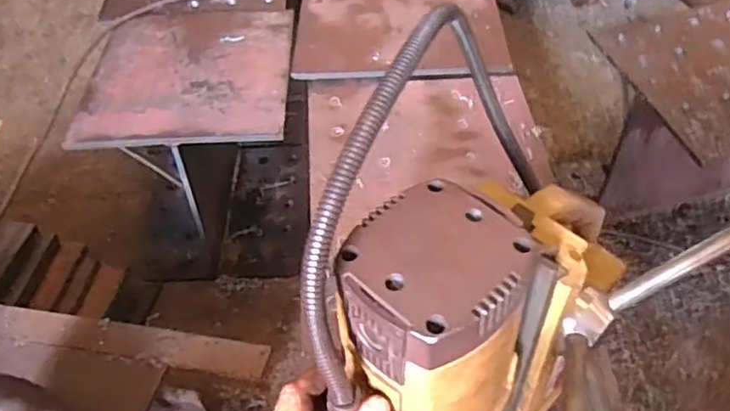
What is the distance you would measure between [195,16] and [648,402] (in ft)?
3.882

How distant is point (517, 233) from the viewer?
0.371 m

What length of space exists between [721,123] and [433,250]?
94.2 cm

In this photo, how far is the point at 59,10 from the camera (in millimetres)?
2429

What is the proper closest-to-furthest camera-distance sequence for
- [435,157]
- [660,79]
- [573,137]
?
[435,157] < [660,79] < [573,137]

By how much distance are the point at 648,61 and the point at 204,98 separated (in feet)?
2.732

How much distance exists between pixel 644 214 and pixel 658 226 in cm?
4.4

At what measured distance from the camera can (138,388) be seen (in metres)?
0.813

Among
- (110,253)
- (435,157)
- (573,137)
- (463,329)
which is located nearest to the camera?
(463,329)

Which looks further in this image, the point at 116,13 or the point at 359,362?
the point at 116,13

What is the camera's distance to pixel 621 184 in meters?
1.379

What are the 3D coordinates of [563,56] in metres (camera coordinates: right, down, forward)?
(0.604, -0.454, 1.977)

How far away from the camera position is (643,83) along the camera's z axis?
1.193 m

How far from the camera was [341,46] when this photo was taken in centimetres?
130.5

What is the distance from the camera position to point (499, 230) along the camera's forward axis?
14.69 inches

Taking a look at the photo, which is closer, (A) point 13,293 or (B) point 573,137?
(A) point 13,293

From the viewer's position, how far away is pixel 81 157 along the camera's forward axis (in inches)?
69.54

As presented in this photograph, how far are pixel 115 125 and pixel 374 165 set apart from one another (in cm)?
47.2

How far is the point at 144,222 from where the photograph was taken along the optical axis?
152.1 cm

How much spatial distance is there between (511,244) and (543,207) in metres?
0.105

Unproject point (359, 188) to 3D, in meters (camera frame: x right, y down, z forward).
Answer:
(-0.009, -0.028, 1.028)

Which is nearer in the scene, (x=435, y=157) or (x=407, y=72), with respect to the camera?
(x=407, y=72)

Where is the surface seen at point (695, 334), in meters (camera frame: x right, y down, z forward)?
(0.647, 0.252, 1.265)
